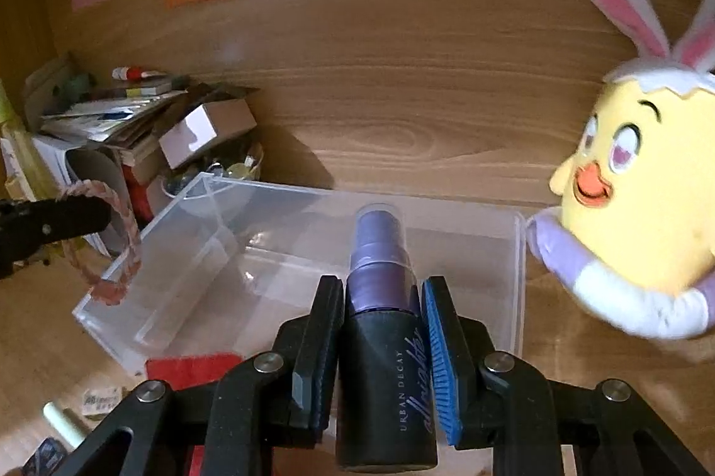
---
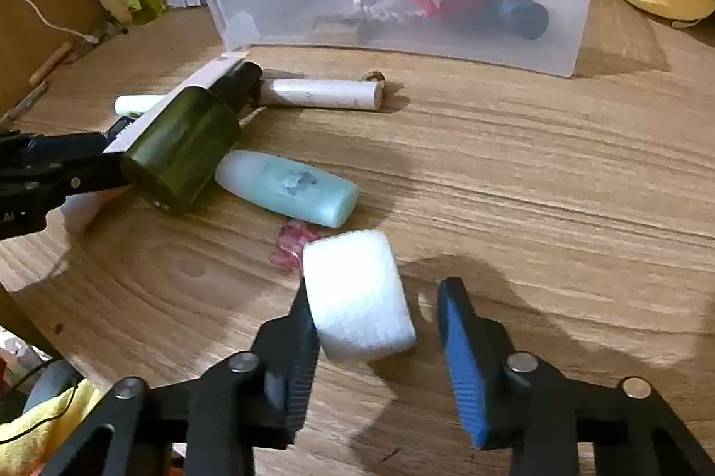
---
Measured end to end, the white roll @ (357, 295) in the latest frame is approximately 0.037 metres.
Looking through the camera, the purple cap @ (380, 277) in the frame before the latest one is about 0.112 metres away.
